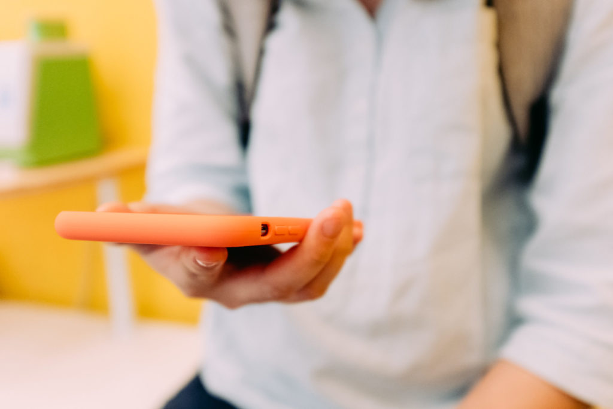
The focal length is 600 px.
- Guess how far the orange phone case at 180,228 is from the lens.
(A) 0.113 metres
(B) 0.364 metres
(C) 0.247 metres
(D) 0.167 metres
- (C)
